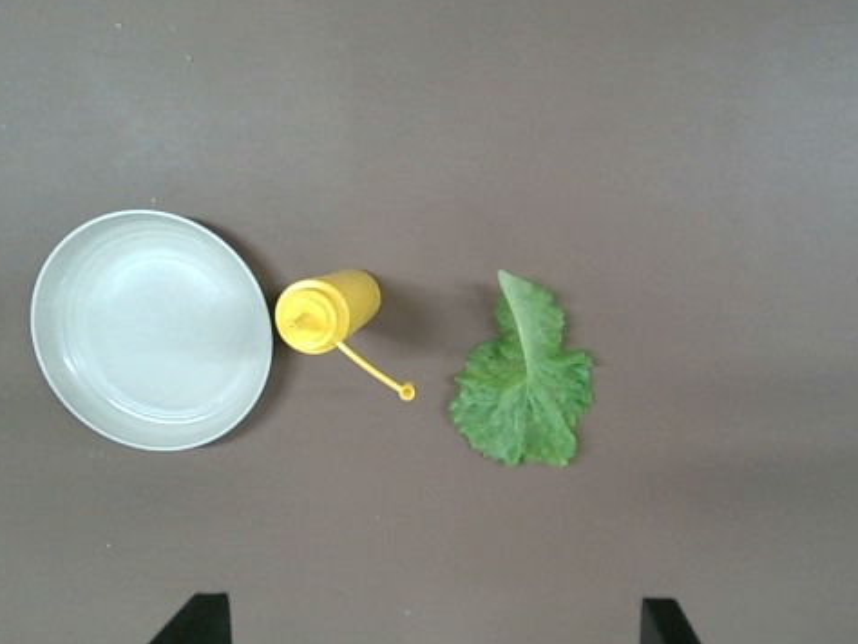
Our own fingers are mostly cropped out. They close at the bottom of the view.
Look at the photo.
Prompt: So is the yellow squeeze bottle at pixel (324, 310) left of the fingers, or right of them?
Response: left

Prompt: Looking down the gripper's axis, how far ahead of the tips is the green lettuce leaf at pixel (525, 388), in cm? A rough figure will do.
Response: 41 cm

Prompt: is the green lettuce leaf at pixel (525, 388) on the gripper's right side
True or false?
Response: true

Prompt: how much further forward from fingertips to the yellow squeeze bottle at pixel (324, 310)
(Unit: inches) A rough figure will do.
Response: 11 in

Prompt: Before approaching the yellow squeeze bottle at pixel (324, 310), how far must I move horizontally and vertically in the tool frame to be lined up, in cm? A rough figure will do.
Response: left: 9 cm and up: 6 cm

